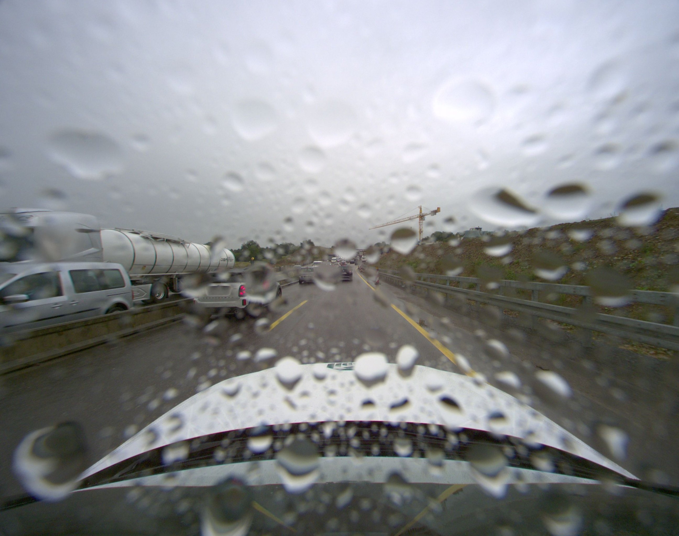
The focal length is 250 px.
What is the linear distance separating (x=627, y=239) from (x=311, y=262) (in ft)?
65.1

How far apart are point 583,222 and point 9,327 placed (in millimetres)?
23994

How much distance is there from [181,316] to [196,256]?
10324 mm

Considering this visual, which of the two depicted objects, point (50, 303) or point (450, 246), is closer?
point (50, 303)

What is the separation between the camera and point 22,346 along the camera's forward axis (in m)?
4.15

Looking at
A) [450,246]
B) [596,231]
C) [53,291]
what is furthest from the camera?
[450,246]

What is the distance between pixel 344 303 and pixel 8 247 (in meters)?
11.2

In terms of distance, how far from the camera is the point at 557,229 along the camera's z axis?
56.8ft

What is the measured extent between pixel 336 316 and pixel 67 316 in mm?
6235

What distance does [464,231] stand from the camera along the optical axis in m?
39.4

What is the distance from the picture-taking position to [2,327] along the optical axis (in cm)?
479

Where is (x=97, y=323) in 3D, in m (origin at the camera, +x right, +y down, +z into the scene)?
(-5.17, 1.17, 5.32)

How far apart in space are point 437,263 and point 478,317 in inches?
868

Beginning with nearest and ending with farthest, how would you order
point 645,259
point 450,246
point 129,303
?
1. point 129,303
2. point 645,259
3. point 450,246

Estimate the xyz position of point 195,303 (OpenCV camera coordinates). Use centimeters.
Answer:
(-393, 97, 670)

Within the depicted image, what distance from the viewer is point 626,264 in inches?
405

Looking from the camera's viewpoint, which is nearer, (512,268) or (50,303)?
(50,303)

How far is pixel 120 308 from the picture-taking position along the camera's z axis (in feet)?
22.3

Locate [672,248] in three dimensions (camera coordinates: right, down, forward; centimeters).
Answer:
(1225, -67, 948)

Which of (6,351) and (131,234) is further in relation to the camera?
(131,234)

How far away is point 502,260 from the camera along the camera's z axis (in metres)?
16.0

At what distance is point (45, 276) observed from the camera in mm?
5286

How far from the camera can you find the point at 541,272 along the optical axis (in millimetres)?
13369
